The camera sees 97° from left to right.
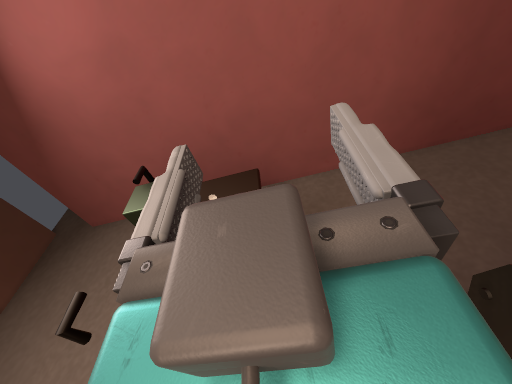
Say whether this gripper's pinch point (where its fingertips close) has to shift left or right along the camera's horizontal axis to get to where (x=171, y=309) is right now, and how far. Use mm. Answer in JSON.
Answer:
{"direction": "left", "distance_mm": 18}

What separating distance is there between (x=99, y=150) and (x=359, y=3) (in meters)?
2.055

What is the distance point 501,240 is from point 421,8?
142.9 centimetres

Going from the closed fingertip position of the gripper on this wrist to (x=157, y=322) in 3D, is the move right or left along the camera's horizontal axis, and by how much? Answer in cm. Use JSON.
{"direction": "left", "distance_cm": 2.0}

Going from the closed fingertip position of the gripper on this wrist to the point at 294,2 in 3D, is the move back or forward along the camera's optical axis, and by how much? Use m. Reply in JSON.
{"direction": "forward", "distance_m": 1.097}

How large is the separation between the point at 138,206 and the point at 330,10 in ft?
4.995

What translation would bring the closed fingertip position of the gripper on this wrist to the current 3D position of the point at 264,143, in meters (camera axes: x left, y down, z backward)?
(-0.067, -0.367, -1.708)

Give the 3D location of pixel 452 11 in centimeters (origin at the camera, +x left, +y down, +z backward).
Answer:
(-114.9, -105.6, -132.1)

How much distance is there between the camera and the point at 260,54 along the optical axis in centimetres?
141.7

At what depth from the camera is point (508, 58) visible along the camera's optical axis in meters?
1.518

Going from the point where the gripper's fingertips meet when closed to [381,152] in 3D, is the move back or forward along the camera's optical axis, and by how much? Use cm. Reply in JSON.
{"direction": "back", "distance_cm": 5.7}

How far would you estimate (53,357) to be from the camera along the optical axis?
1548mm

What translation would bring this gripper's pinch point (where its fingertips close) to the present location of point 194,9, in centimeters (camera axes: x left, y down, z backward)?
(34.2, -97.4, -109.3)

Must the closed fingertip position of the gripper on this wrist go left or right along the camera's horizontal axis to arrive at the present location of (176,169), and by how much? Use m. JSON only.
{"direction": "left", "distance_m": 0.050}

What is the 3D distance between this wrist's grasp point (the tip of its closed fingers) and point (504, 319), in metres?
0.629

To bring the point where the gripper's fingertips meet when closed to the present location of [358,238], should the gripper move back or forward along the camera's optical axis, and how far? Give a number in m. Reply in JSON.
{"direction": "back", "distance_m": 0.090}

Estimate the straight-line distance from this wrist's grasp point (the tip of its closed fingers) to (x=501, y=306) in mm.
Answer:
614

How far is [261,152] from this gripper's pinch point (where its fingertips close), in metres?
1.794

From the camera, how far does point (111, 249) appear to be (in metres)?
2.137

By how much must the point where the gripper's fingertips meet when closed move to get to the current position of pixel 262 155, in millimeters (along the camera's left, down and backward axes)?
(-53, -281, -1789)
